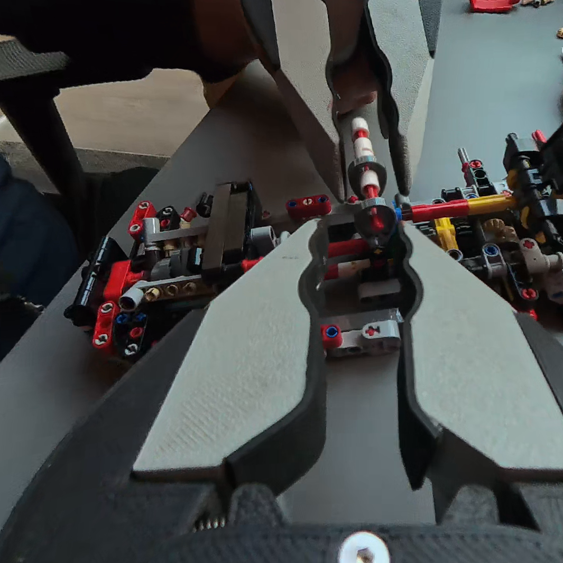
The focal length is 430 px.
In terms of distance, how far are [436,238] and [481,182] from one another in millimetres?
37

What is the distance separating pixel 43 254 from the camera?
36.6cm

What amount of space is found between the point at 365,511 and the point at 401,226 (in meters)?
0.104

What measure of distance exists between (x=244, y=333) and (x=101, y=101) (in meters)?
2.174

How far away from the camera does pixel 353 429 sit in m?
0.170

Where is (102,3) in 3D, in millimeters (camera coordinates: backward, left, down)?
(-357, 132, -216)

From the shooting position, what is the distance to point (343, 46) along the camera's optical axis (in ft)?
0.738

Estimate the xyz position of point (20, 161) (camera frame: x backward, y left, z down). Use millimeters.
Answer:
(-1698, 881, -424)

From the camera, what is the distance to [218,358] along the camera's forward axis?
0.086m

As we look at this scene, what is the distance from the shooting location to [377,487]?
15.6cm

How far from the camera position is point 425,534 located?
5.1cm

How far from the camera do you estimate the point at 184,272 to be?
0.199 meters

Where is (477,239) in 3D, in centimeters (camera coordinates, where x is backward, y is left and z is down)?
(-17.5, -8.8, -1.8)

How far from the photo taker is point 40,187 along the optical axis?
4.816ft

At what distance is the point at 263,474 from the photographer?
6.9cm
